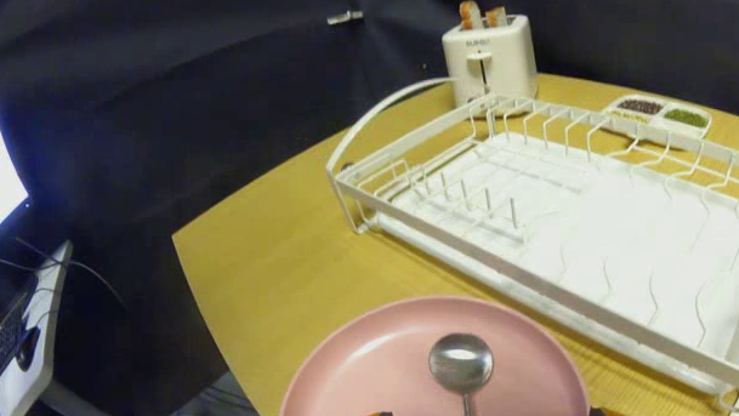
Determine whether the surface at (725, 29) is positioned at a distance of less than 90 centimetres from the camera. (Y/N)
Y.

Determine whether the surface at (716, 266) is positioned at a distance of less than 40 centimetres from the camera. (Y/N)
Y.

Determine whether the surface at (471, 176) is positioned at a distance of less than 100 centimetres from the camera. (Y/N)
Y.

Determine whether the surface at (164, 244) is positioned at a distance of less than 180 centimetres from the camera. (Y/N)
Y.

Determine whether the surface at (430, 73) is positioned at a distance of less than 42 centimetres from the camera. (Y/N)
N.

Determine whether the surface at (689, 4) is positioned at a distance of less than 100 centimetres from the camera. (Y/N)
Y.

